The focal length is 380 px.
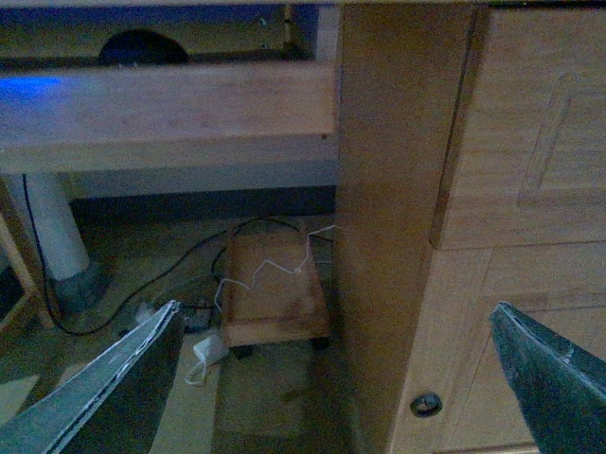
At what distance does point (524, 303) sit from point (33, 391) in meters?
1.025

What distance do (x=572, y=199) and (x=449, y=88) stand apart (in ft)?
0.497

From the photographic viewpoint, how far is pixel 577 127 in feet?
0.940

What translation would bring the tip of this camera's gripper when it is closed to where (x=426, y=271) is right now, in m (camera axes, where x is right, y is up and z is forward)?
(0.112, -0.017, 0.267)

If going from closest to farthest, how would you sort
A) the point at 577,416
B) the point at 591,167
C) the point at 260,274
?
the point at 577,416 → the point at 591,167 → the point at 260,274

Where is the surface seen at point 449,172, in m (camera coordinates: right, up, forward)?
(0.120, 0.049, 0.309)

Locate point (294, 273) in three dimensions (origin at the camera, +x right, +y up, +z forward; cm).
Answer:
(-2.7, -12.0, 107.0)

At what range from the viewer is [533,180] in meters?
0.312

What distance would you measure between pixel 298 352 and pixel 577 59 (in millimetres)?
809

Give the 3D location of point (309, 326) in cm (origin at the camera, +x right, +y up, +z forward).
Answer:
(1.3, -22.3, 88.1)

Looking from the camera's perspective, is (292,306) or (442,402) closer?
(442,402)

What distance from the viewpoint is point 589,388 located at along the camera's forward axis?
0.071 meters

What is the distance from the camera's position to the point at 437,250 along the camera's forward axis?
13.63 inches

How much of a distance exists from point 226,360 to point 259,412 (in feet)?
0.553

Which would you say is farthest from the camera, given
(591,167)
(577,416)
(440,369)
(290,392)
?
(290,392)

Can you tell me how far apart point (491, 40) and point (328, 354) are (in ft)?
2.606

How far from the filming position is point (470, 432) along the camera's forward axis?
1.679 ft

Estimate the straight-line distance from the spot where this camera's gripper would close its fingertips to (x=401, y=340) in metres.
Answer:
0.382

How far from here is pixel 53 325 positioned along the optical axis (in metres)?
1.047

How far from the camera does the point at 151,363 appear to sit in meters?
0.082

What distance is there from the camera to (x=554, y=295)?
39.2 cm

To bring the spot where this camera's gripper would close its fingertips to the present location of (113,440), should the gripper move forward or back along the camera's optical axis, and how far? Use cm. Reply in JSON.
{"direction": "back", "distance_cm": 3.0}

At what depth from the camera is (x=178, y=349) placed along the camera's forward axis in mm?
98

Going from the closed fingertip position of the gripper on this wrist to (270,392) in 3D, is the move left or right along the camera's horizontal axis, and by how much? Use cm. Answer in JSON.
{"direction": "left", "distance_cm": 8.0}

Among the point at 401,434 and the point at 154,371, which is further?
the point at 401,434

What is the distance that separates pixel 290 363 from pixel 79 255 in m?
0.674

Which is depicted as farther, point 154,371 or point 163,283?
point 163,283
